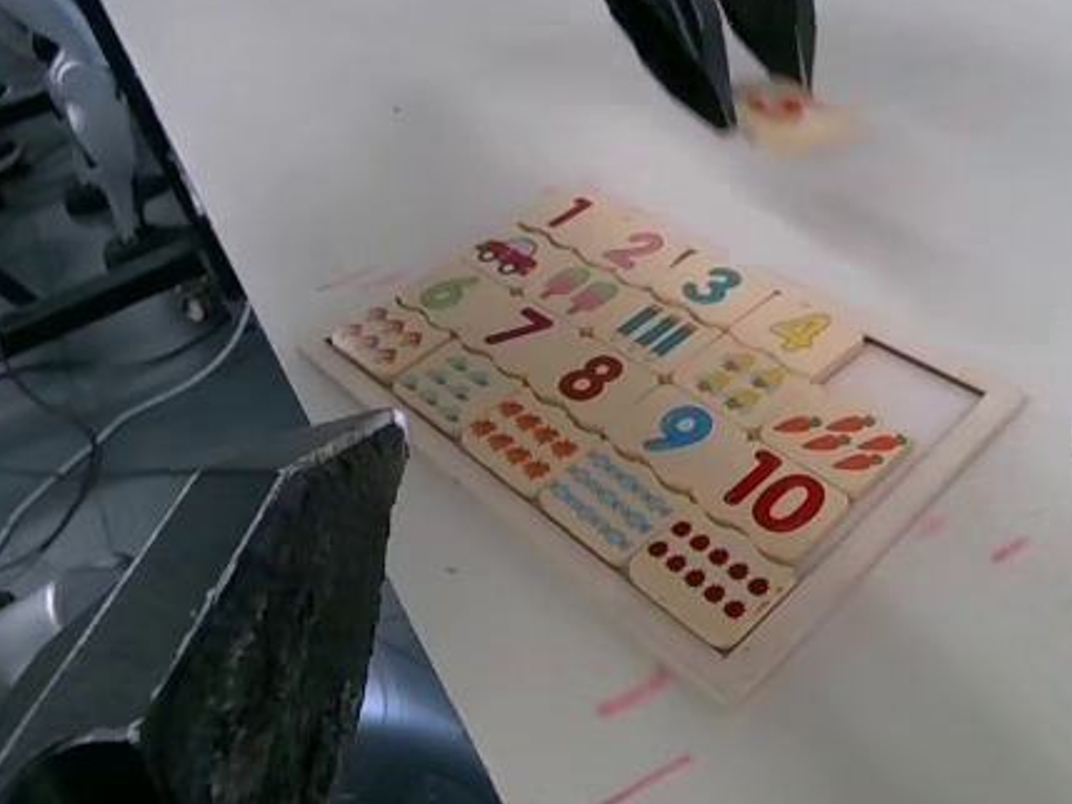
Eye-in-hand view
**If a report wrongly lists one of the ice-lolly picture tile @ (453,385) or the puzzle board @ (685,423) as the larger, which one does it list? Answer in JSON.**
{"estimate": "the ice-lolly picture tile"}

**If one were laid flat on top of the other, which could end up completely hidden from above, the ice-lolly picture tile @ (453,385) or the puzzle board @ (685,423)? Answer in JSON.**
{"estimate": "the ice-lolly picture tile"}

